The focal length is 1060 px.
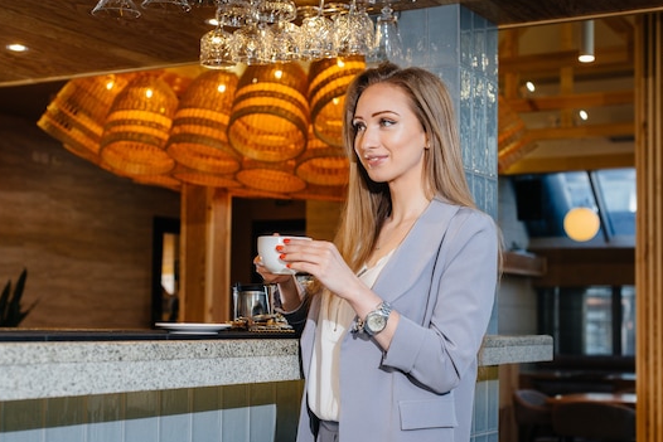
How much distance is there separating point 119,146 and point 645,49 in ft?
10.4

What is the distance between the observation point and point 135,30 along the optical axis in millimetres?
4385

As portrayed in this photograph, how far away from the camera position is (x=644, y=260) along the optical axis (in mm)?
6182

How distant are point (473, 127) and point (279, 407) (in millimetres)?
1440

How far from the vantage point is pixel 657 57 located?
628 centimetres

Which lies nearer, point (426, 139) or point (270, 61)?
point (426, 139)

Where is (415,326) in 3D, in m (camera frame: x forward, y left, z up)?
(2.01, -0.16, -0.20)

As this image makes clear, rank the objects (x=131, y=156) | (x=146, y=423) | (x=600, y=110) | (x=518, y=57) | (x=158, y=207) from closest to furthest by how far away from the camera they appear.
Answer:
(x=146, y=423) < (x=131, y=156) < (x=518, y=57) < (x=600, y=110) < (x=158, y=207)

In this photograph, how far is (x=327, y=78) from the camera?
4940mm

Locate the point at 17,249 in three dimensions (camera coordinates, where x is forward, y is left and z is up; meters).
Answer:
(10.22, 3.04, -0.28)

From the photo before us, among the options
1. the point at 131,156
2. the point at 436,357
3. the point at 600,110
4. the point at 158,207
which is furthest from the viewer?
the point at 158,207

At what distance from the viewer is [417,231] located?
7.23 ft

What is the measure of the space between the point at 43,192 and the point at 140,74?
5.24 meters

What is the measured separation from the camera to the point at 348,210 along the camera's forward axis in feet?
8.08

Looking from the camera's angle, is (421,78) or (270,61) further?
(270,61)

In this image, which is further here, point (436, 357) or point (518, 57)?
point (518, 57)

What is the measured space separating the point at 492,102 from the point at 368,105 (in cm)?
176

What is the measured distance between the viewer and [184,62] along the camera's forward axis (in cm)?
496

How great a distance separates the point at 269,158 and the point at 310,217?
3171mm

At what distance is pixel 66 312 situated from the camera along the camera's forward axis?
10.7m

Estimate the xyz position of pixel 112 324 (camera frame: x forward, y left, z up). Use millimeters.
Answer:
(11473, 2377, -1123)

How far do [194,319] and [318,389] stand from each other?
5276mm

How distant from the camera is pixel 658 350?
611cm
